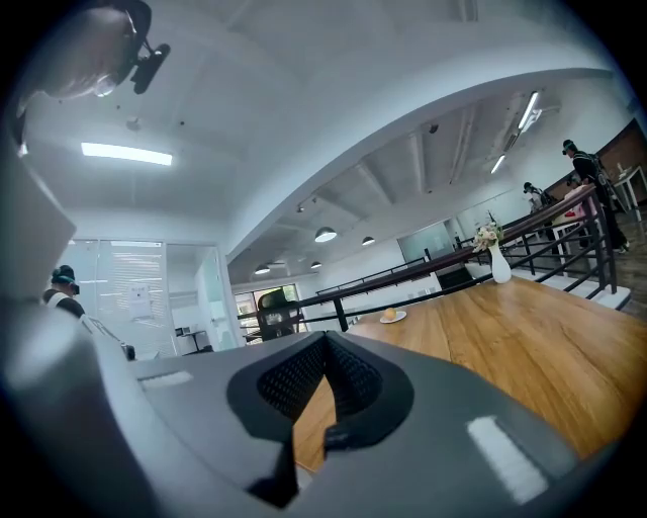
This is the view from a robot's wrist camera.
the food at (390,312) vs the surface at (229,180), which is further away the surface at (229,180)
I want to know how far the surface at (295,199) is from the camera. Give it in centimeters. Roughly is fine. 175 centimeters
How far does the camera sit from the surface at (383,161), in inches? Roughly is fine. 137 inches
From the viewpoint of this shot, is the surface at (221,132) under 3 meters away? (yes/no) yes
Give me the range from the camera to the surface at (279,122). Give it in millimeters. 1794 millimeters
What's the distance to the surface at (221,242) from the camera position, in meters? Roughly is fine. 2.65 meters
